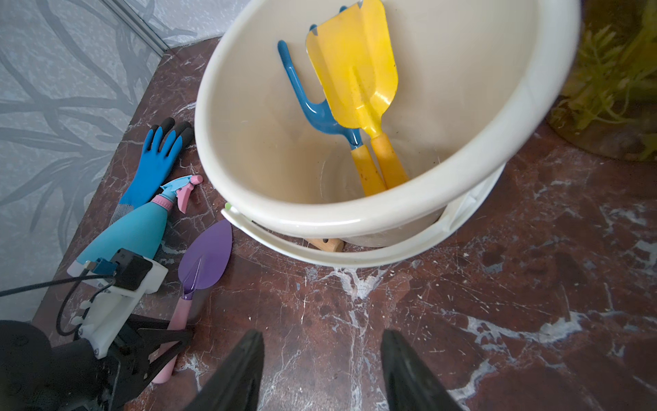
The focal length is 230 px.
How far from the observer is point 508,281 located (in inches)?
8.68

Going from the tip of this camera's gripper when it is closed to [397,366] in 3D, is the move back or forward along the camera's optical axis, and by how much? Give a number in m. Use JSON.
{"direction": "back", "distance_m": 0.018}

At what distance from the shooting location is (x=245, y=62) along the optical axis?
0.646 feet

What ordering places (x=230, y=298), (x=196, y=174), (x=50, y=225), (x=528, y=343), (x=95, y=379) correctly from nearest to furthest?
(x=528, y=343)
(x=95, y=379)
(x=230, y=298)
(x=196, y=174)
(x=50, y=225)

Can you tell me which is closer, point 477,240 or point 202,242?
point 477,240

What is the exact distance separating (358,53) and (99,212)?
621mm

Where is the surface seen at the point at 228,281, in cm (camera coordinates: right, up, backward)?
(-13.3, -9.9, -33.3)

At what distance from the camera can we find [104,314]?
23.9 cm

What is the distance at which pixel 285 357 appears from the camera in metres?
0.271

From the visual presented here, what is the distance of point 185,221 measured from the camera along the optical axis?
1.325ft

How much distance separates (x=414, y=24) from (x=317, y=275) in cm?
25.9

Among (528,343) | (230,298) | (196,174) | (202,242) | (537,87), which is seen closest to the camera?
(537,87)

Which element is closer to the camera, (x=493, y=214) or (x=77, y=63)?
(x=493, y=214)

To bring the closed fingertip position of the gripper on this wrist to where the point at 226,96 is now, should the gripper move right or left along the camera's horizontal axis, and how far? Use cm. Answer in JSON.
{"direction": "left", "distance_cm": 7.6}

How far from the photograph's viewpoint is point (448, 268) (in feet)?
0.791

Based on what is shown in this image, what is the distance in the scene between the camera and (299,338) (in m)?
0.272

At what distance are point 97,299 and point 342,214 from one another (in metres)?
0.297

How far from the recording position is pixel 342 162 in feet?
1.069

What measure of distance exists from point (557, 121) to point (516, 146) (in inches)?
9.29

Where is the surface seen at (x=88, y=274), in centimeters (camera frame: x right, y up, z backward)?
(-26.7, -7.2, -26.5)

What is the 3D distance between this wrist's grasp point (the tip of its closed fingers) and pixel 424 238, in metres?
0.095

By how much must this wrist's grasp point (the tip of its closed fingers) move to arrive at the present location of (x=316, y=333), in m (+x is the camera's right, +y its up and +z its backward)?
(-0.006, -0.086, -0.172)

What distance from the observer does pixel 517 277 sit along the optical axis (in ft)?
0.717

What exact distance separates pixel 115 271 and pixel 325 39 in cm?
29.8

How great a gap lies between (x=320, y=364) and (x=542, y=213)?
0.270m

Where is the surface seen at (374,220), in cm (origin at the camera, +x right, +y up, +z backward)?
(2.3, -0.5, -9.9)

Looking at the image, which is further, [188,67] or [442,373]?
[188,67]
